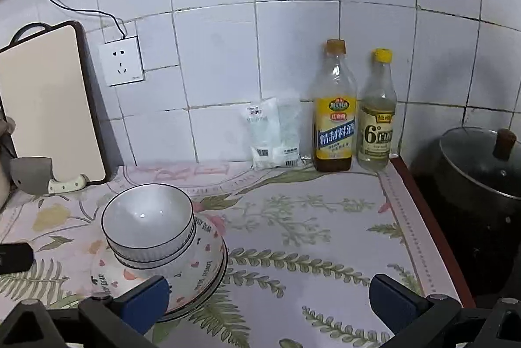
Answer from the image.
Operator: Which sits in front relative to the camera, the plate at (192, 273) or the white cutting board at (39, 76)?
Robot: The plate
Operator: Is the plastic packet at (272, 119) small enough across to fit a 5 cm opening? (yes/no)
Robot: No
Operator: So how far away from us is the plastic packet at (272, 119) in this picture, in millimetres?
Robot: About 612 mm
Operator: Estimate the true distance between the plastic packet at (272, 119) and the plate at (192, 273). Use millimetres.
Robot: About 334 mm
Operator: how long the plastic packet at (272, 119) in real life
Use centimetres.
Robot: About 13.6 cm
